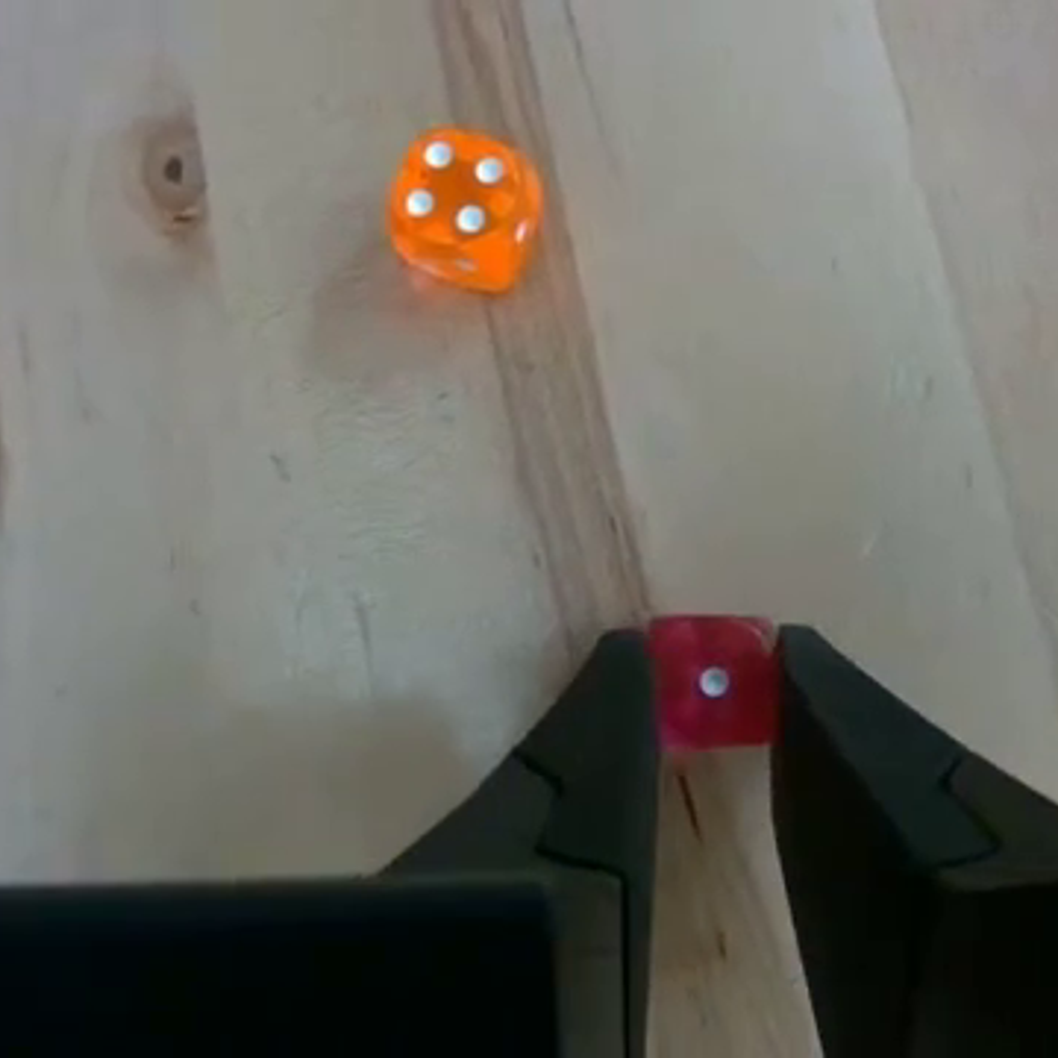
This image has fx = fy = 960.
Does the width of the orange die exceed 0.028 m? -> No
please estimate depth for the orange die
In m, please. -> Around 0.105 m
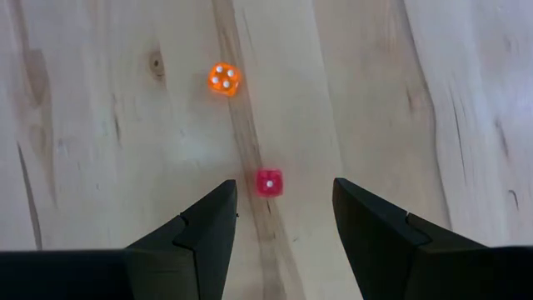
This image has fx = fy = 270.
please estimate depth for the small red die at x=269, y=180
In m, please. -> Around 0.140 m
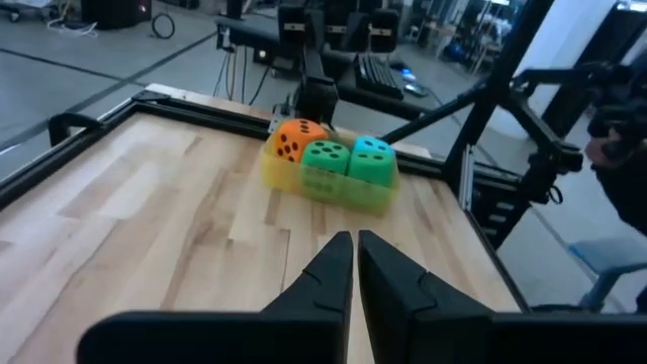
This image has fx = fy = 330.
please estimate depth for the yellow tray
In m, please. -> Around 0.574 m
